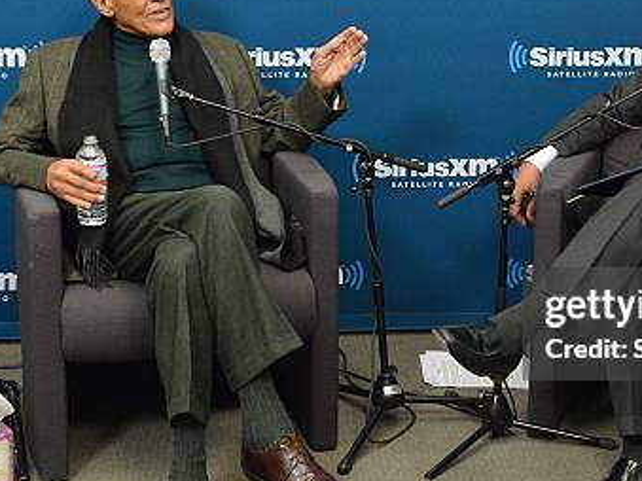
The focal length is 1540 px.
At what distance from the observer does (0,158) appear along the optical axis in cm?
358

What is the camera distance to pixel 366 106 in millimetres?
4311

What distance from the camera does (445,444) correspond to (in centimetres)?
370

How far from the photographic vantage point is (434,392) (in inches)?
158

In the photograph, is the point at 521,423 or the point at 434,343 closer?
the point at 521,423

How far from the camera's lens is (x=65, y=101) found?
3.68 meters

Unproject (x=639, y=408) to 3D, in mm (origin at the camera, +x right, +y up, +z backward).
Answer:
(707, -373, -3394)

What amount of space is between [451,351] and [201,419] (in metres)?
0.56

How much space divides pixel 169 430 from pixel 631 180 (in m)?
1.27

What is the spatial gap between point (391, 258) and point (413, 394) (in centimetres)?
68

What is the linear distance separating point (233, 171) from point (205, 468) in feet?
2.50

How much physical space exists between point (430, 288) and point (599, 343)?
106cm

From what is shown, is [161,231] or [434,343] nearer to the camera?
[161,231]

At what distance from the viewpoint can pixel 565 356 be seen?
358cm

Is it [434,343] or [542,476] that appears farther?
[434,343]

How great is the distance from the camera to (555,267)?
3.41 m

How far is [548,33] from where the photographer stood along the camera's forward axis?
4.26 m

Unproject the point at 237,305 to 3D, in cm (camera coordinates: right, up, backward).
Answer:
(-18, -14, -330)

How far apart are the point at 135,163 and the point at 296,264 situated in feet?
1.57

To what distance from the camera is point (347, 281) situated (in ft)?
14.7

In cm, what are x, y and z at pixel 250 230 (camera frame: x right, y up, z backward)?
(-16, 2, -343)
